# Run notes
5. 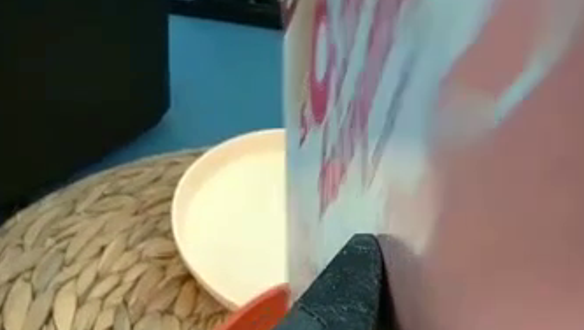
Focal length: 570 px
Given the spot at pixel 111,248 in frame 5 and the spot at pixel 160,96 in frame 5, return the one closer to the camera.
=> spot at pixel 111,248 in frame 5
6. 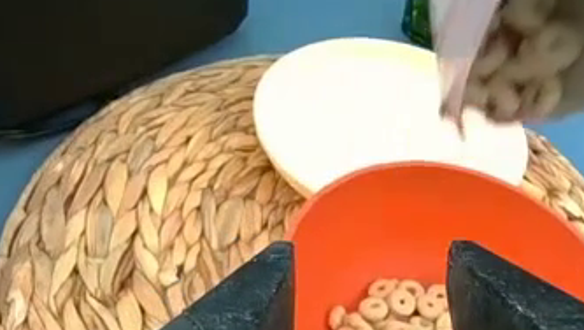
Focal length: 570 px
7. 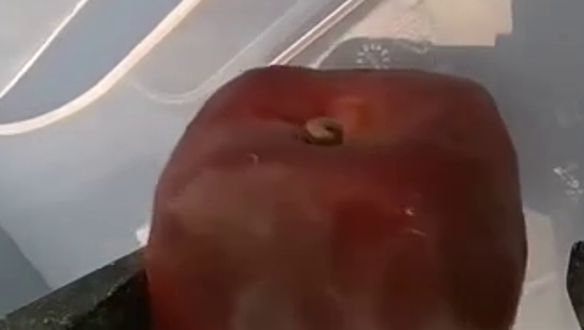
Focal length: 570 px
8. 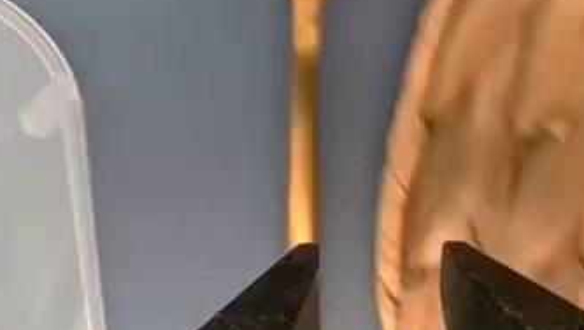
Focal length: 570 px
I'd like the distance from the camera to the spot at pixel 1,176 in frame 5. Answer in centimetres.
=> 35.2
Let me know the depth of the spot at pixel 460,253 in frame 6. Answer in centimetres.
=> 10.4
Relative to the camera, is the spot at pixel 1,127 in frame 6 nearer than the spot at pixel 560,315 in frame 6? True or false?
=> False
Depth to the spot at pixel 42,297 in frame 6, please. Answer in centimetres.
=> 28.2
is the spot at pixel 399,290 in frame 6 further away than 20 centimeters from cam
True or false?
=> True
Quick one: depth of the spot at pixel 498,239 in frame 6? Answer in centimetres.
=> 27.7
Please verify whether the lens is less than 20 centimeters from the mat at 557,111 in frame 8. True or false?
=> True
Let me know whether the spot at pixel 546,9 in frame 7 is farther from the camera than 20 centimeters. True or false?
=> False
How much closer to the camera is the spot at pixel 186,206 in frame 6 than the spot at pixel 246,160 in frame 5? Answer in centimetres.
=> 8.4
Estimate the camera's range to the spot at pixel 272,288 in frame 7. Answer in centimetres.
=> 8.2
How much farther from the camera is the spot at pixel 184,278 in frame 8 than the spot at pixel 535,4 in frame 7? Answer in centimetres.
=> 3.7
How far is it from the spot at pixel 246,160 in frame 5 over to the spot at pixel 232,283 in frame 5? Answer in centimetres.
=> 11.5
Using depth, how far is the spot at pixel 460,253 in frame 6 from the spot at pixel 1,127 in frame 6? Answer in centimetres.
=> 32.0
